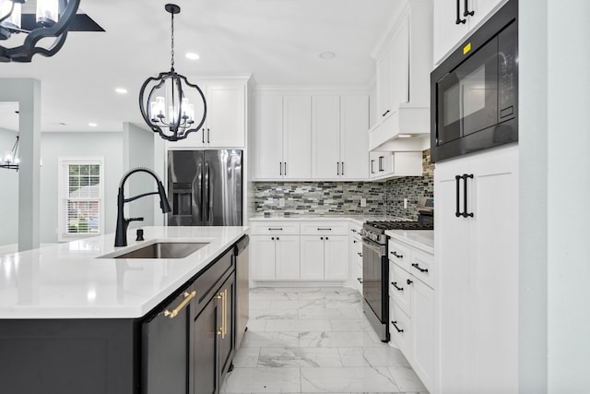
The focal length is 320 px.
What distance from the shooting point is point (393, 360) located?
2.35 meters

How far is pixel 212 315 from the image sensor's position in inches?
61.6

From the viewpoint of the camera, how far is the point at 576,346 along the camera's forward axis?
0.51 meters

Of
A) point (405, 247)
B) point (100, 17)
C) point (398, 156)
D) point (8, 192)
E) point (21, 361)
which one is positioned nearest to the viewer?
point (21, 361)

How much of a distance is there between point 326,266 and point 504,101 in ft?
11.3

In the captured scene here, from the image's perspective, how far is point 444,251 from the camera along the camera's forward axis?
1544mm

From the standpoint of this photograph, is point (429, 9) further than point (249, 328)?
No

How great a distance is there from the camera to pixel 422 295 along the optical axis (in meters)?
1.90

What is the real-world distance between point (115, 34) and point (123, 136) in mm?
4170

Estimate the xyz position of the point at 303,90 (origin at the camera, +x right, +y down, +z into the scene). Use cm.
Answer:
(12, -147, 450)

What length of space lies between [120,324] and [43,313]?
178mm

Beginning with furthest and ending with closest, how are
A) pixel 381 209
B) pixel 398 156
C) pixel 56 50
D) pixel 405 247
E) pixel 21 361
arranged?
pixel 381 209 → pixel 398 156 → pixel 405 247 → pixel 56 50 → pixel 21 361

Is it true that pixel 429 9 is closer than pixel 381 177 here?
Yes

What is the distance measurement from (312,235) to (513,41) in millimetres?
3446

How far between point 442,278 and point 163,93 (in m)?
4.70

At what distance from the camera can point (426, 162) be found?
332 cm

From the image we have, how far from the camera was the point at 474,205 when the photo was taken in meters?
1.29

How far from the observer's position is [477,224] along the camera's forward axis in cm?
126

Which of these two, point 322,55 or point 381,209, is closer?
point 322,55

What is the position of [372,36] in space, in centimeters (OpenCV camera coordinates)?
(75, -154, 311)

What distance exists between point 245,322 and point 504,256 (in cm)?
202

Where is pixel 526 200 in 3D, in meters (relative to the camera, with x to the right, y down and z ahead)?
(0.40, 0.01, 0.56)

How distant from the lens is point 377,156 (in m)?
4.17
